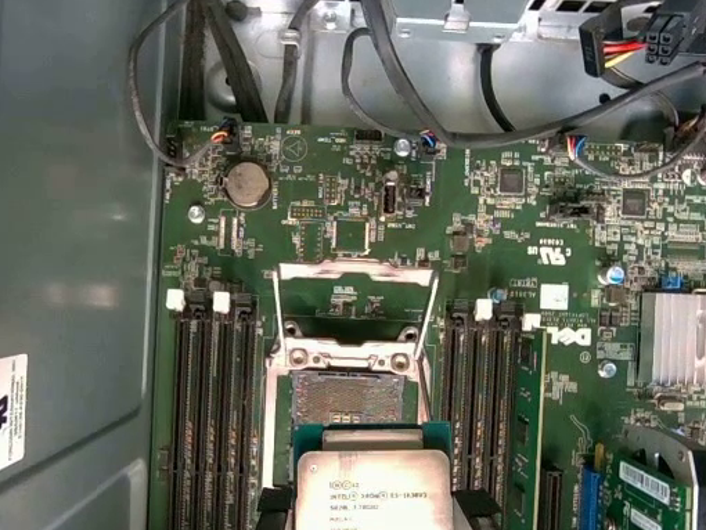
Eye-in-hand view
**Question:** Which of pixel [526, 321] or pixel [8, 421] is the shorter distance from the camera?
**Answer:** Checking pixel [526, 321] against pixel [8, 421], the one with less depth is pixel [8, 421].

**Question:** Is pixel [140, 522] or is pixel [501, 3] the farther one from the camera?
**Answer:** Between pixel [140, 522] and pixel [501, 3], the more distant from the lens is pixel [140, 522].

**Question:** Please compute the straight-line distance between pixel [526, 321] and pixel [248, 407].
**Answer:** The real-world distance between pixel [526, 321] and pixel [248, 407] is approximately 0.131 metres.

**Question:** What depth would a depth sensor at the camera report for pixel [562, 310]?
**Answer:** Pixel [562, 310] sits 0.257 metres from the camera.

**Question:** Determine the distance from pixel [562, 310] to pixel [140, 522].
**Answer:** distance from pixel [562, 310] to pixel [140, 522] is roughly 0.221 metres

**Question:** depth from camera for pixel [357, 136]
**Answer:** From the viewpoint of this photo, pixel [357, 136] is 0.257 metres away.

**Question:** In this picture, how far from the camera is pixel [248, 407]?
**Answer:** The range from the camera to pixel [248, 407] is 0.249 metres.

**Question:** how far between pixel [501, 3] and pixel [357, 136]
**Answer:** The direct distance between pixel [501, 3] and pixel [357, 136] works out to 0.093 metres.

